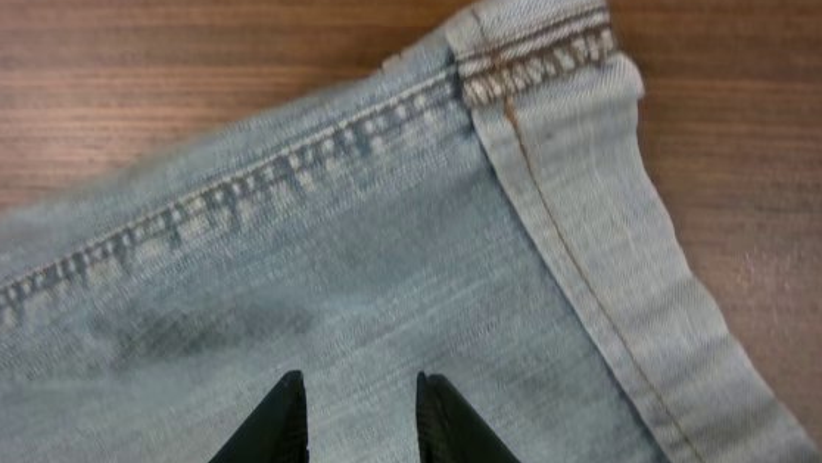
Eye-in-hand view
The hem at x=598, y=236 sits 88mm from the gripper's fingertips.
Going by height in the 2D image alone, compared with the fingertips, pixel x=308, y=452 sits lower.
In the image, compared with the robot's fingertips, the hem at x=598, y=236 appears higher.
